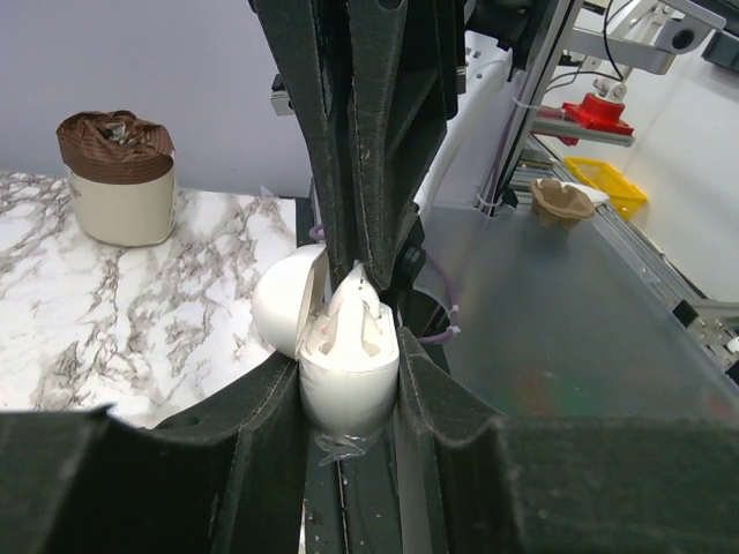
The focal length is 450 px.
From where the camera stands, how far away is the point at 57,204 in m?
0.564

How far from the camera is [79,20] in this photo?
1.759ft

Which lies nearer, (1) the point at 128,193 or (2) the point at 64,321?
(2) the point at 64,321

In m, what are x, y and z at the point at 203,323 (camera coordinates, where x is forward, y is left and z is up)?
(0.466, 0.174, -0.043)

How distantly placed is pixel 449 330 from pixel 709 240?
2.402m

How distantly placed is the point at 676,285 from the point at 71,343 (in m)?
0.825

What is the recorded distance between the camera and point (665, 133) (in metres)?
2.609

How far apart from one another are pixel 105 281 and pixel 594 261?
2.256 ft

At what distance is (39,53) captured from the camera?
0.553m

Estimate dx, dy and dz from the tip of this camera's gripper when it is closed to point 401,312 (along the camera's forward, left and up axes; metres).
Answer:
(0.356, -0.038, -0.014)

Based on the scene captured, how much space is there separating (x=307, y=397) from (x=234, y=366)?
35.3 centimetres

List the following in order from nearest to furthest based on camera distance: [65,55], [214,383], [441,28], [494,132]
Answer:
[441,28] → [214,383] → [65,55] → [494,132]

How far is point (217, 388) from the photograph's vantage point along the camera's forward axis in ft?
1.346

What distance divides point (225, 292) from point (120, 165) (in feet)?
0.549

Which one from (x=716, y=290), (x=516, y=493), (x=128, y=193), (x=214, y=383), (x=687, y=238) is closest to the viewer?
(x=516, y=493)

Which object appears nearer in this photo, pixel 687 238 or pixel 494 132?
pixel 494 132

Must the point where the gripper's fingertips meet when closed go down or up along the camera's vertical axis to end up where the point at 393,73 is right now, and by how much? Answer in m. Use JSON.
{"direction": "up", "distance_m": 0.077}

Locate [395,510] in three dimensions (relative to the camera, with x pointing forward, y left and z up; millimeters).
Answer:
(360, -18, -183)

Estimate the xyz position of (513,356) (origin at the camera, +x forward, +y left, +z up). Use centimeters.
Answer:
(52.0, -16.2, -8.5)

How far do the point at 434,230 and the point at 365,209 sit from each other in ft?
1.895

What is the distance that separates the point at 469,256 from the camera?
0.660 metres

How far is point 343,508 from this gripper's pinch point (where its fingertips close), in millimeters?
260

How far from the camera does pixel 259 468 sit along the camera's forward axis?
0.244 feet

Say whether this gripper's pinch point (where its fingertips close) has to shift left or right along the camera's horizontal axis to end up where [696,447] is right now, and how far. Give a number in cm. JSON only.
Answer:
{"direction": "right", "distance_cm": 3.0}

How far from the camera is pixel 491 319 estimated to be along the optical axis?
1.842 feet

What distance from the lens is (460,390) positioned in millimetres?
93
